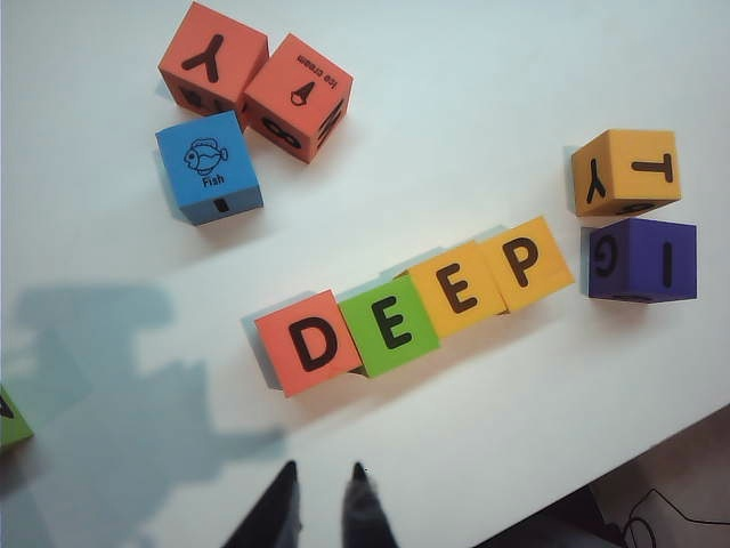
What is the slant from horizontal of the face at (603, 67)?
0°.
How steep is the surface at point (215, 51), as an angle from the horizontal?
0°.
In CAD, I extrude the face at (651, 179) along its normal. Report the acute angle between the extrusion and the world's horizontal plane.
89°.
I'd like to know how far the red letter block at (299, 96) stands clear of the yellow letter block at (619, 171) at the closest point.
177 mm.
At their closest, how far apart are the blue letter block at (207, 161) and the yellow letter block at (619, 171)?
234 mm.
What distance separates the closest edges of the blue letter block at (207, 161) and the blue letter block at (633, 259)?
243 mm.
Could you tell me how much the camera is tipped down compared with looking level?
80°.
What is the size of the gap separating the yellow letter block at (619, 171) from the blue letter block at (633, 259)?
10 mm.
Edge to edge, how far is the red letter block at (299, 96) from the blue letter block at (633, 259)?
203 mm.
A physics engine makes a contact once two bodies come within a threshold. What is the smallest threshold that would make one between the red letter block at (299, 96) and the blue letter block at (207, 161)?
11 mm.
